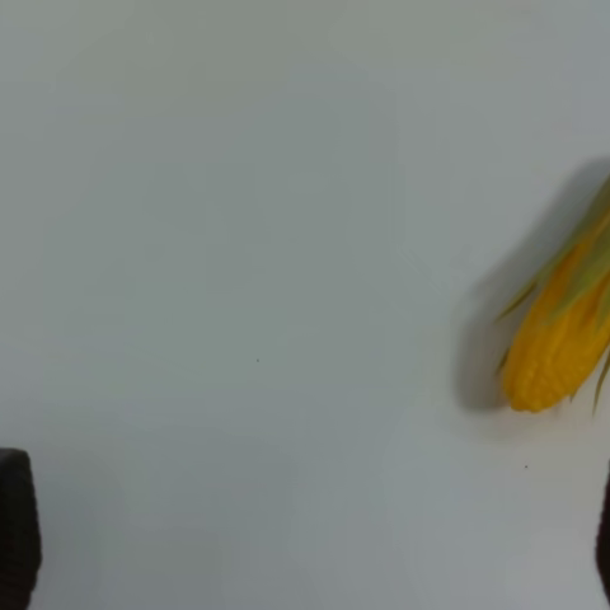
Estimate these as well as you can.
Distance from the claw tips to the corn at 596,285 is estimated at 0.27 m.
